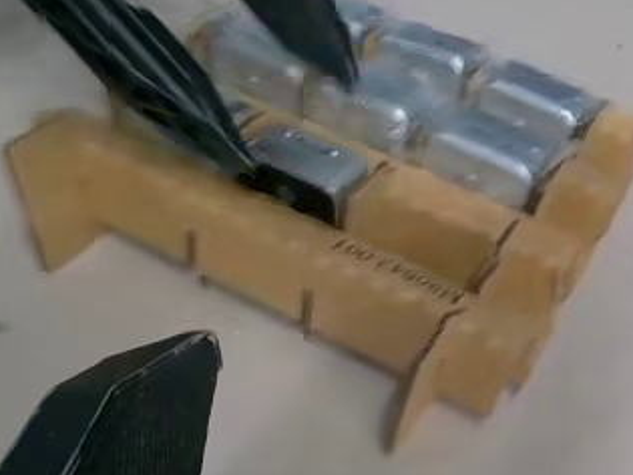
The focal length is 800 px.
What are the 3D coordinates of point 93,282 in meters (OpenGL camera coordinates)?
(-0.074, -0.016, -0.280)

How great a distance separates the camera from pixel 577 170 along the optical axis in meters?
0.286

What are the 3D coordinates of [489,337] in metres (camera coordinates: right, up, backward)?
(0.050, -0.029, -0.225)

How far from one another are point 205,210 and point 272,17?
8.0cm

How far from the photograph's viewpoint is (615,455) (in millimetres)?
237

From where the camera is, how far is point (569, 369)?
10.44 inches

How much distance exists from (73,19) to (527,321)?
159 mm

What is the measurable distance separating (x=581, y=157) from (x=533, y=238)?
5.3 centimetres

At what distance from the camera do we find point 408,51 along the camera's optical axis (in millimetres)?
330

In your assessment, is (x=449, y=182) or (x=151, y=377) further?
(x=449, y=182)

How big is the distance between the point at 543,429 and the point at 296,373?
0.081 m

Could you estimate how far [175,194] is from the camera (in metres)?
0.267

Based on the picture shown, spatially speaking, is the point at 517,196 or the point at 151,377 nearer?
the point at 151,377

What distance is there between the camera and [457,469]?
0.755ft

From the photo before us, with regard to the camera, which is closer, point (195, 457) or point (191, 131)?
point (195, 457)

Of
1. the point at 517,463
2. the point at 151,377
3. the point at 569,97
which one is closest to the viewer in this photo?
the point at 151,377

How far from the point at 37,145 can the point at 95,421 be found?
0.659 feet

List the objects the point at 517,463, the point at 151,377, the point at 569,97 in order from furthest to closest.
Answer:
the point at 569,97 → the point at 517,463 → the point at 151,377

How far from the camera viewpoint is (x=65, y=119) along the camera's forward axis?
0.269 meters

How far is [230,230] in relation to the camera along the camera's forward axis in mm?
262

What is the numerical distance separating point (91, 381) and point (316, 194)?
186 millimetres

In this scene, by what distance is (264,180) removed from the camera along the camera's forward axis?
10.56 inches

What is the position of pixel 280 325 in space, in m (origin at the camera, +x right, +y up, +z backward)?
(-0.012, -0.030, -0.272)
